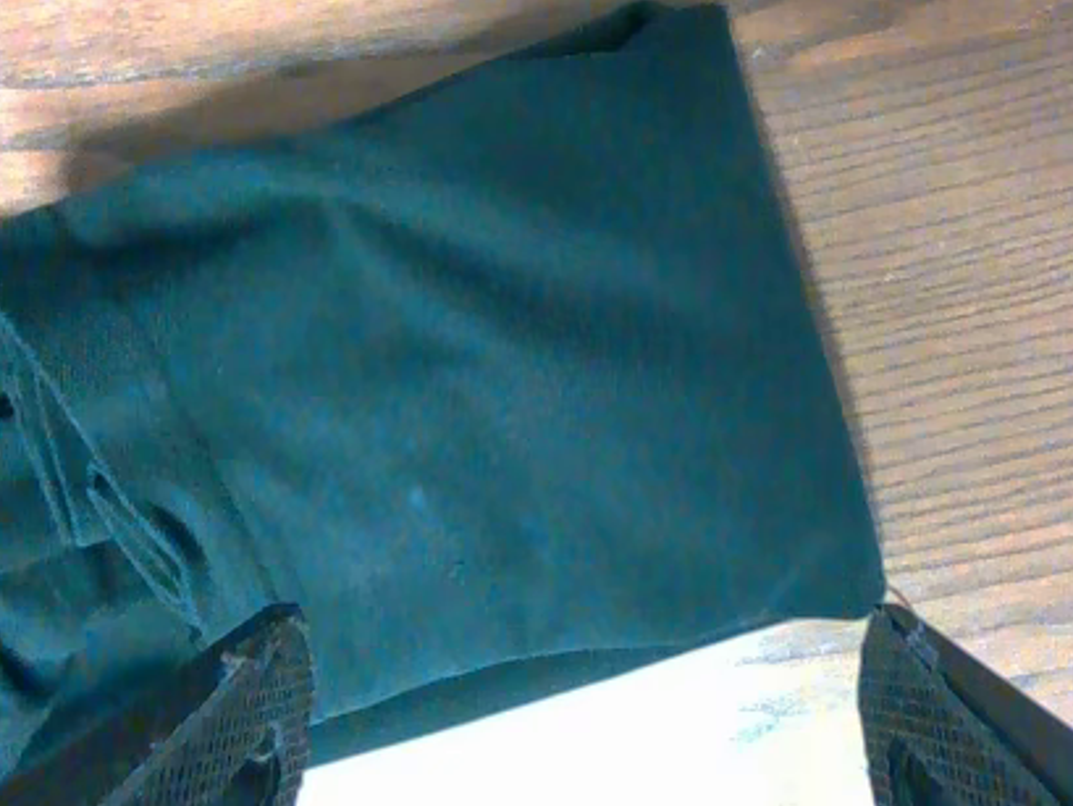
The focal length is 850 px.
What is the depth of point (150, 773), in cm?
6.2
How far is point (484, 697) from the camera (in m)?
0.25
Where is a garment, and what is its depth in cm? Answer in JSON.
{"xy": [384, 374], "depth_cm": 22.0}
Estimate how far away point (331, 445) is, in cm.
22.4
